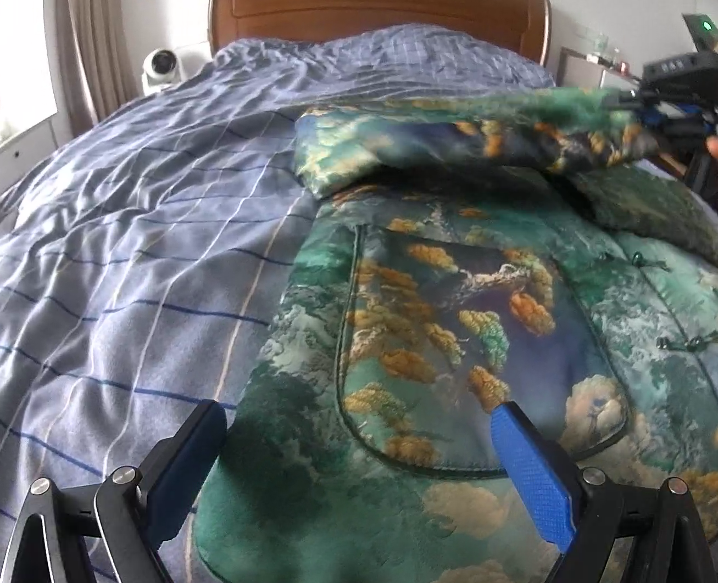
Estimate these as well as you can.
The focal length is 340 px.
Estimate the camera's range to the blue checked bedspread located at 112,254.

220 mm.

Is the distance from the camera to the spot at 160,427 greater than the distance to the spot at 208,145? Write 1 for yes and 0 for no.

0

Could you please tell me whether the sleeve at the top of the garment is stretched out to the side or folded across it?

Folded across it

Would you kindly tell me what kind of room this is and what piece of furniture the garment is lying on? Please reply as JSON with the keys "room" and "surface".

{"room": "bedroom", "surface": "bed"}

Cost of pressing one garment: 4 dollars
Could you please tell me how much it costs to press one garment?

4 dollars

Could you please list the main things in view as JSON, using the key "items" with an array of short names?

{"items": ["patterned green garment", "blue checked bedspread", "wooden headboard", "curtain", "white camera-like device", "gripper jaws with blue pads", "black mechanical device at right"]}

Is the green brocade jacket located at 469,364 nearer the camera than the spot at 632,263, or is it the reverse?

The green brocade jacket located at 469,364.

